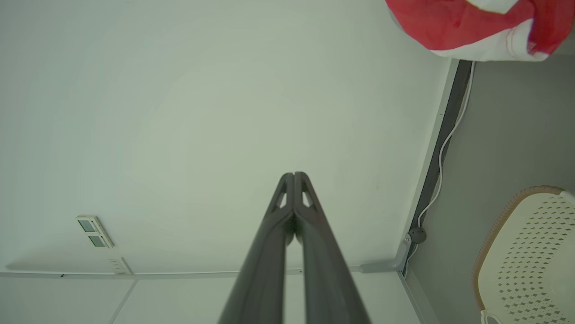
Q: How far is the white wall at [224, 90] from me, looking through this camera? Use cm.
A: The depth is 53.5 cm.
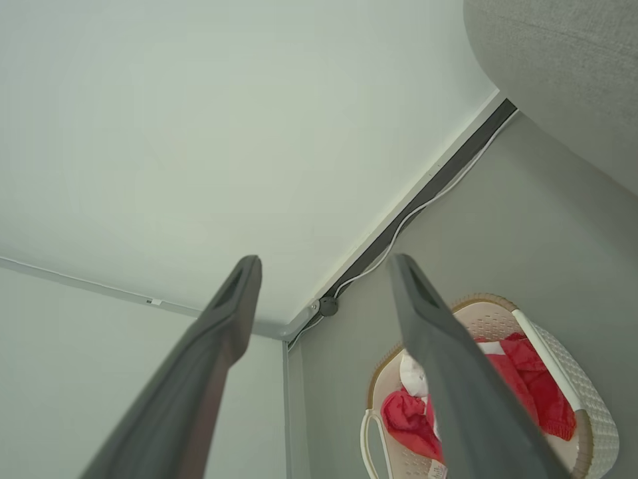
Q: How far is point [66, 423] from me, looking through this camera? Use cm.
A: The depth is 57.0 cm.
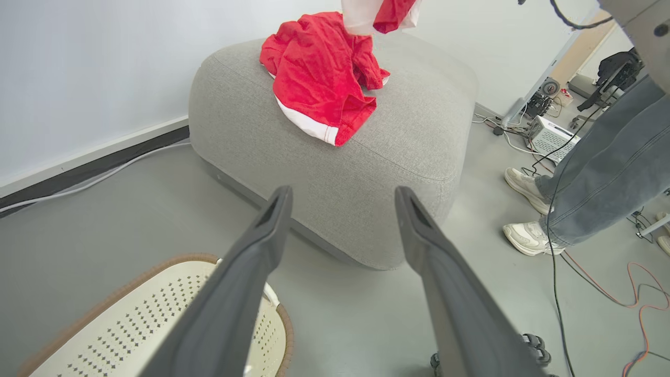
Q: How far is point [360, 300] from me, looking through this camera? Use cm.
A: The depth is 50.1 cm.
